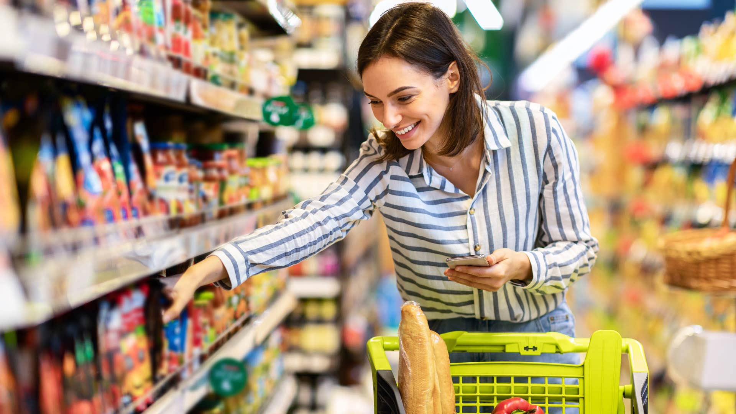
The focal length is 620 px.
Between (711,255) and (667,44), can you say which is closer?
(711,255)

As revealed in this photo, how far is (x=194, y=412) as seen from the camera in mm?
2068

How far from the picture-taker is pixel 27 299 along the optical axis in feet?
3.05

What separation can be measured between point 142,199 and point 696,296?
3295 millimetres

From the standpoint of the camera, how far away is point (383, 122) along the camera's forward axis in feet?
4.53

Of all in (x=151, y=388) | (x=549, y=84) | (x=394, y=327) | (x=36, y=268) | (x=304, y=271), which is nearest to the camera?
(x=36, y=268)

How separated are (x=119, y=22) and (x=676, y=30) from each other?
634cm

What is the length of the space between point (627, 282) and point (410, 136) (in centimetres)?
434

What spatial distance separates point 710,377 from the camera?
1.71 m

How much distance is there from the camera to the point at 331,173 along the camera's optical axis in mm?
4398

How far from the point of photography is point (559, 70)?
8320mm

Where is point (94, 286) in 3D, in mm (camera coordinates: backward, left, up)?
(-1110, 490, -142)

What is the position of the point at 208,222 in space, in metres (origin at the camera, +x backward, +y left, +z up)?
(-1.91, 0.49, -0.05)

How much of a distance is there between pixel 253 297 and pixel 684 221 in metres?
2.71

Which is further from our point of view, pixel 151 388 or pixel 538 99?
pixel 538 99

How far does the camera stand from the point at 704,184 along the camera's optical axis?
11.8 ft

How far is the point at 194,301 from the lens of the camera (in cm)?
191

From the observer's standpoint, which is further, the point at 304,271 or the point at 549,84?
the point at 549,84

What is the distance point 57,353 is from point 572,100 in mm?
9003

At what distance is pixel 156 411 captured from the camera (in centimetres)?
146

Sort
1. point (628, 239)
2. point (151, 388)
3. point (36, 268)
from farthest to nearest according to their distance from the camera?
1. point (628, 239)
2. point (151, 388)
3. point (36, 268)

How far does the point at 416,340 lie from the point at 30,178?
0.78 metres

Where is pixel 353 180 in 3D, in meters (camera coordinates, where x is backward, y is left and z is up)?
(-1.54, 0.04, 0.07)
